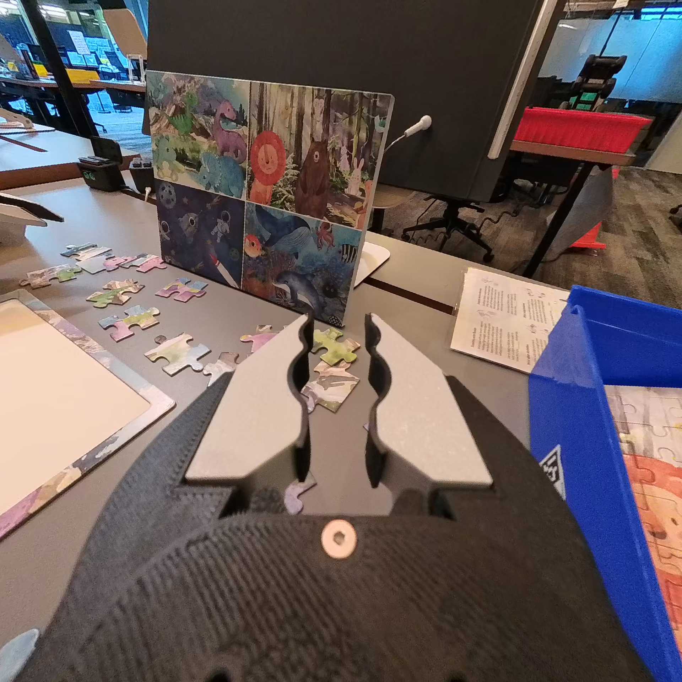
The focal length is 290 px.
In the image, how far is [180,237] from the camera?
0.395 metres

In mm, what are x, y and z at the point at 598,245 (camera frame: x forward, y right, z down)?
(2213, 1993, -740)

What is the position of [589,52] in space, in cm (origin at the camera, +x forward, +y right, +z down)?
(391.0, 340.0, -394.4)

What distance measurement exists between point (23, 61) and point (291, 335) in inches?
209.85

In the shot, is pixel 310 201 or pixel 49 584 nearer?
pixel 49 584

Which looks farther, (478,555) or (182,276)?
(182,276)

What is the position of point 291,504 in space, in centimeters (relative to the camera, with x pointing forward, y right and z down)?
(19.8, -3.4, 11.4)

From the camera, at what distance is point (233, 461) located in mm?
66

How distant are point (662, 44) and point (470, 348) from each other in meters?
6.836

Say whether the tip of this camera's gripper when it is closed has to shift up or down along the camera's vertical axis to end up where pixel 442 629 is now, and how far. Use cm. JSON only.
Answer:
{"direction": "down", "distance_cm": 5.5}

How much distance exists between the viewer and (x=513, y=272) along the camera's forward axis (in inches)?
77.45

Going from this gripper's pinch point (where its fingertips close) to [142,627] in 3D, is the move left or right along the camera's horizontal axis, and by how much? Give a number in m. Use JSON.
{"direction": "left", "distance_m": 0.028}

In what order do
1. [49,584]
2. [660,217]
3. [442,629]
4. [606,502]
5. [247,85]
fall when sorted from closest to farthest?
[442,629], [606,502], [49,584], [247,85], [660,217]

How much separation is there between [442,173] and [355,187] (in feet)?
0.276

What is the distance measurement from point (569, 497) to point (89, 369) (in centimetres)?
39.0

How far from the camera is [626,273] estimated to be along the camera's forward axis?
207.3 cm

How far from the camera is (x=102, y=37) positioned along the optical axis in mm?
4543

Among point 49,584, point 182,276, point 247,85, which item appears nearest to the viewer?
point 49,584

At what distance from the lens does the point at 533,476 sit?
64 millimetres

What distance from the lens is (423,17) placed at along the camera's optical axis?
9.70 inches

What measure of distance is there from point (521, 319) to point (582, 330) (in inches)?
7.58

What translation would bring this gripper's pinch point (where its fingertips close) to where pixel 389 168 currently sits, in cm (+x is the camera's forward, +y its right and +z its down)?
(13.7, 4.9, -16.0)

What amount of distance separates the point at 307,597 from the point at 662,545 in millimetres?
252

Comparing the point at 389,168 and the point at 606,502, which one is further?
the point at 389,168

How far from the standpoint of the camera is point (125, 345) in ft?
0.985

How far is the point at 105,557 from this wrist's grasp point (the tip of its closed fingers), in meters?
0.122

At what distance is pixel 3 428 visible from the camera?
225 millimetres
